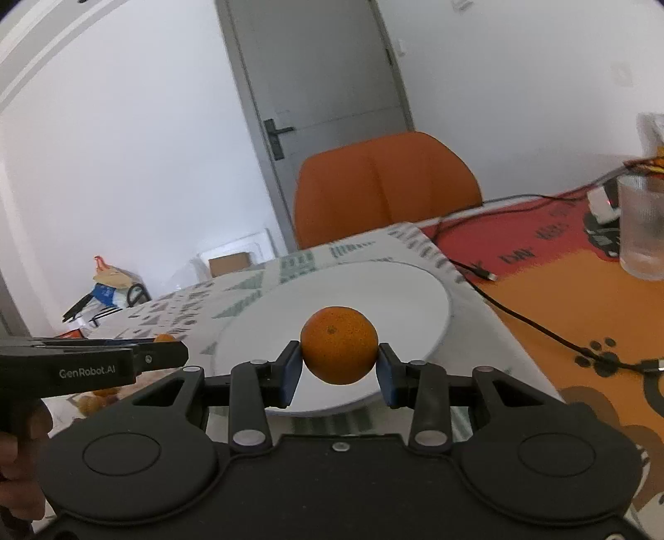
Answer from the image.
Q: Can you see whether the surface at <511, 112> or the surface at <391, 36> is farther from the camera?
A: surface at <391, 36>
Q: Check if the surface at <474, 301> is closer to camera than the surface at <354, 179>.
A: Yep.
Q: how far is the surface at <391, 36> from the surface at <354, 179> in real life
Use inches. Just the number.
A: 48.5
